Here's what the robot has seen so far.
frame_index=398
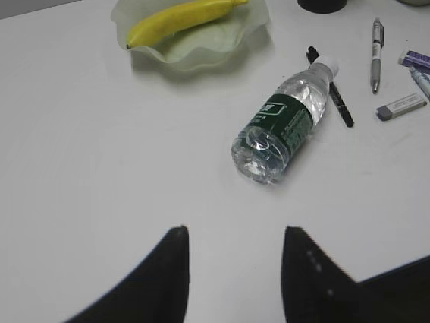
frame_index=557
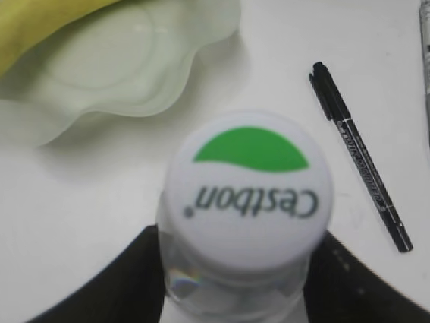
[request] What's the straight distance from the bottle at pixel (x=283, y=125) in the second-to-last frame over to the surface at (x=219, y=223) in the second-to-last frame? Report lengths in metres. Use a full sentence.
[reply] Taking depth into account, the bottle at pixel (x=283, y=125) in the second-to-last frame and the surface at (x=219, y=223) in the second-to-last frame are 0.117 meters apart.
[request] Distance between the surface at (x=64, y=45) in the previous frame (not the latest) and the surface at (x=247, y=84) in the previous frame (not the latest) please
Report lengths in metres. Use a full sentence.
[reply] The surface at (x=64, y=45) in the previous frame (not the latest) and the surface at (x=247, y=84) in the previous frame (not the latest) sit about 0.288 meters from each other.
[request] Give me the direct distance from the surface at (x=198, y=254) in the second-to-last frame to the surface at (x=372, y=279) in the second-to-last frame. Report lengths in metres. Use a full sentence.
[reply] The surface at (x=198, y=254) in the second-to-last frame and the surface at (x=372, y=279) in the second-to-last frame are 0.160 meters apart.
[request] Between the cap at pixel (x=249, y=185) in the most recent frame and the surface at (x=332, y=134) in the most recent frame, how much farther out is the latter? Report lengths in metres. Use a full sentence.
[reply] With the cap at pixel (x=249, y=185) in the most recent frame set to zero depth, the surface at (x=332, y=134) in the most recent frame sits at 0.172 meters.
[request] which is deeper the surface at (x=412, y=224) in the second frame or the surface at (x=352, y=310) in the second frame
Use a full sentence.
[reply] Of the surface at (x=412, y=224) in the second frame and the surface at (x=352, y=310) in the second frame, the one sitting further away is the surface at (x=412, y=224) in the second frame.
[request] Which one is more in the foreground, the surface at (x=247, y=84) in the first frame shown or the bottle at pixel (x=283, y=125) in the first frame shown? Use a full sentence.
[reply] The nearer to the camera, of the surface at (x=247, y=84) in the first frame shown and the bottle at pixel (x=283, y=125) in the first frame shown, is the bottle at pixel (x=283, y=125) in the first frame shown.
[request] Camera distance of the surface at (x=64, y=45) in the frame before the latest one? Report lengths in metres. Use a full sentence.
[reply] The camera sees the surface at (x=64, y=45) in the frame before the latest one at a depth of 0.564 meters.
